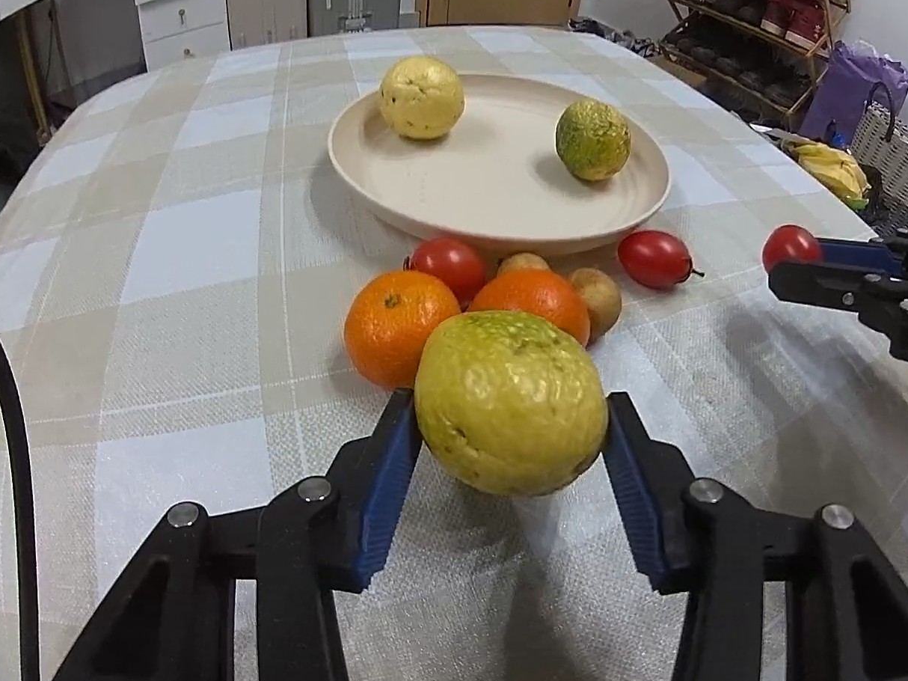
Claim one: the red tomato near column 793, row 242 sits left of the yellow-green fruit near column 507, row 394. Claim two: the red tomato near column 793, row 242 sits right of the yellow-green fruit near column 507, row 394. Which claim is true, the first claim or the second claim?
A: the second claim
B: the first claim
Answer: A
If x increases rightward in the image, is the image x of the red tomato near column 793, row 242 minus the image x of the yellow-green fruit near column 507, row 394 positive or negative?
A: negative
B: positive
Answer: B
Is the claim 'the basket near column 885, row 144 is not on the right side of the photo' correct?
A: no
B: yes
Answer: A
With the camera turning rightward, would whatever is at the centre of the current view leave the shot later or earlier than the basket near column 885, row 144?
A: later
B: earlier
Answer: B
